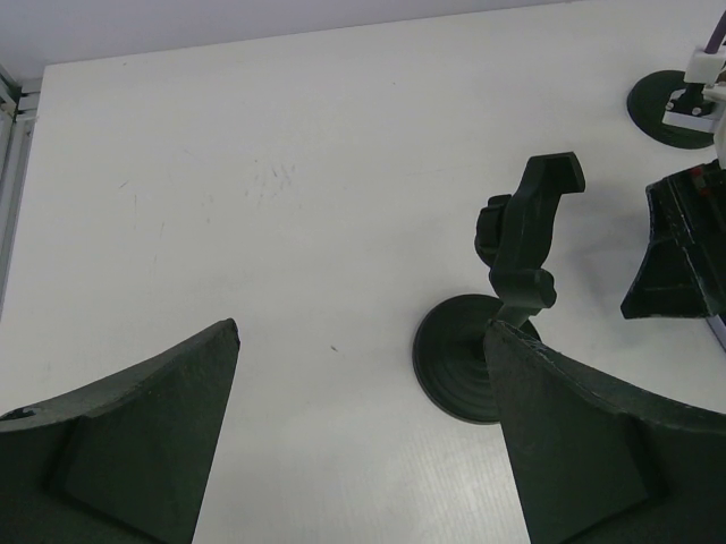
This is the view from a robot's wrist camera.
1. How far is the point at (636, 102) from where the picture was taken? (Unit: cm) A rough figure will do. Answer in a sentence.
Relative to the camera, the point at (636, 102) sits at a depth of 51 cm.
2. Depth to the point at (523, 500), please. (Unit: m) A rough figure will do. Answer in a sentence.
Measured from the camera, the point at (523, 500) is 0.11 m away.
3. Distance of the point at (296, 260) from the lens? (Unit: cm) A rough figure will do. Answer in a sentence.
Relative to the camera, the point at (296, 260) sits at a depth of 42 cm.
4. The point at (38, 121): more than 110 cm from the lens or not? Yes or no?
no
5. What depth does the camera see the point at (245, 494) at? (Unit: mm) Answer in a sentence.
The depth of the point at (245, 494) is 333 mm.
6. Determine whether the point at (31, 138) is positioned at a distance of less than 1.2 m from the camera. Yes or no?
yes
